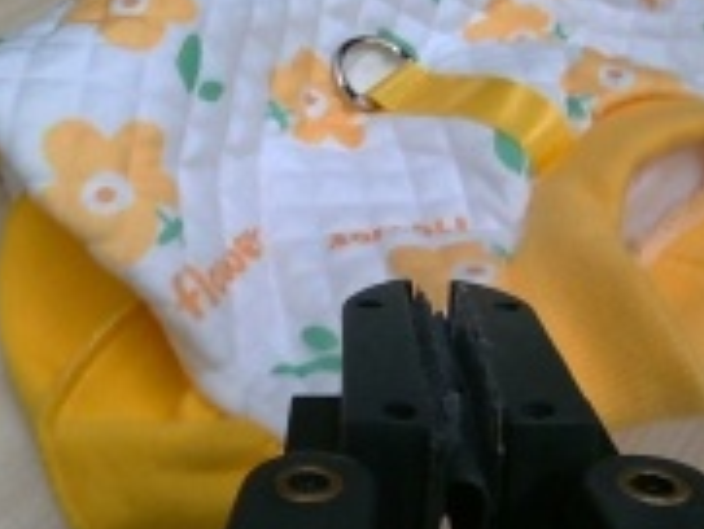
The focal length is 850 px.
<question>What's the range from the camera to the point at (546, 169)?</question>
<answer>18.9 centimetres, roughly.</answer>
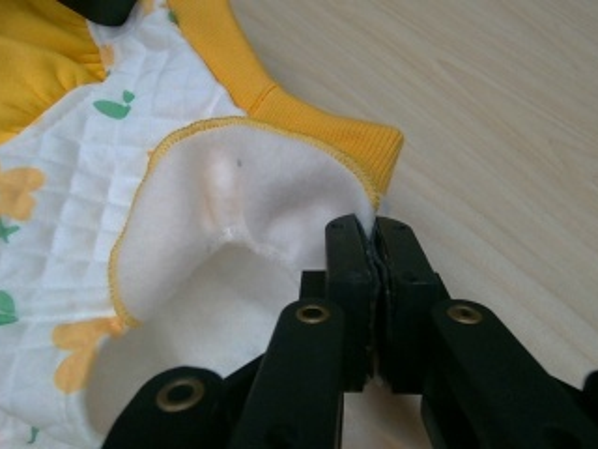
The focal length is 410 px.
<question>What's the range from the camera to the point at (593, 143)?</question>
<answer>18.8 centimetres, roughly.</answer>
